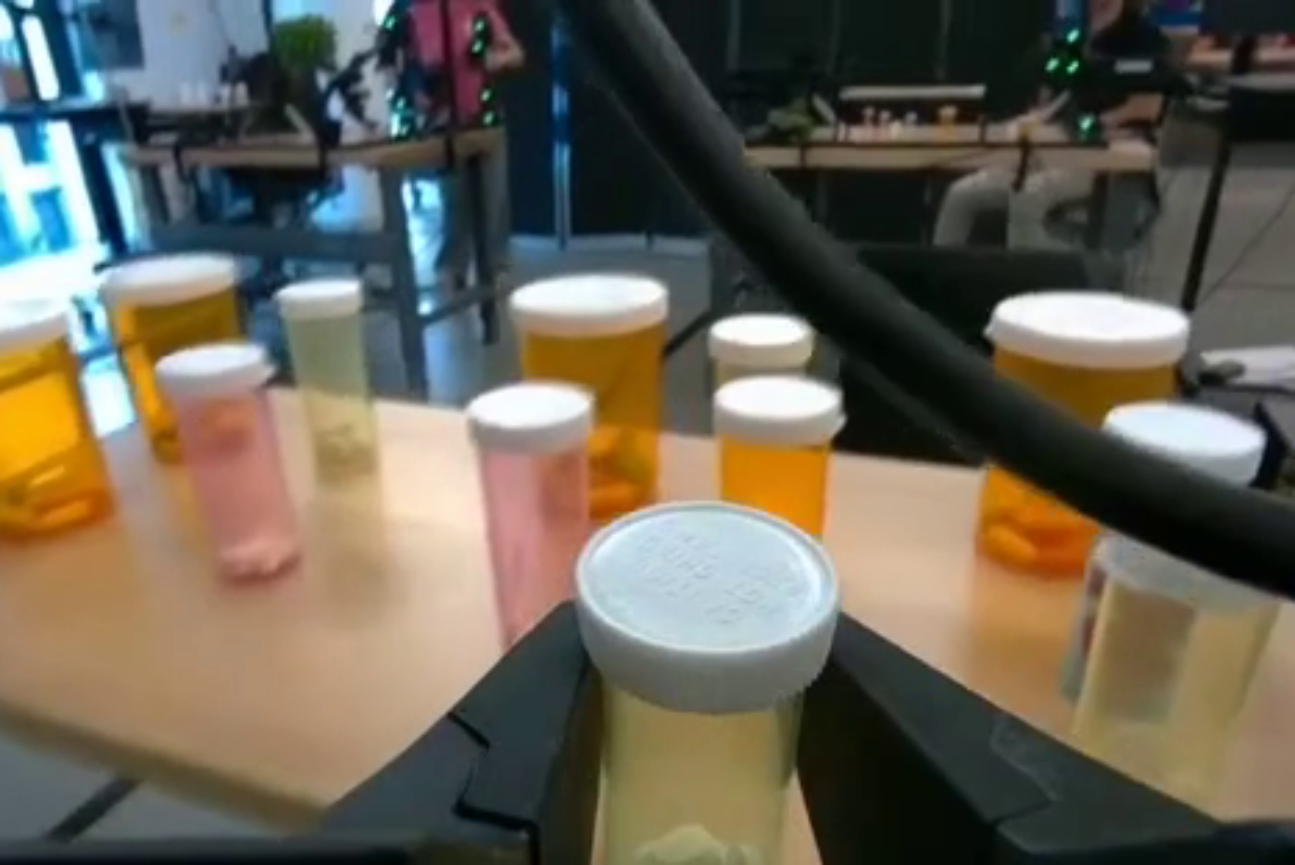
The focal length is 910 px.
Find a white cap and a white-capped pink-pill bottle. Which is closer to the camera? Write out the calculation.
White cap: pixel (704, 574), depth ≈ 9.6 cm
White-capped pink-pill bottle: pixel (532, 415), depth ≈ 18.9 cm
Depths: 9.6 < 18.9
Closer to the camera: white cap
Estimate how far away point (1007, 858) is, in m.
0.059
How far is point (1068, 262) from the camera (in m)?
2.304
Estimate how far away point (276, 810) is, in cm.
18.2
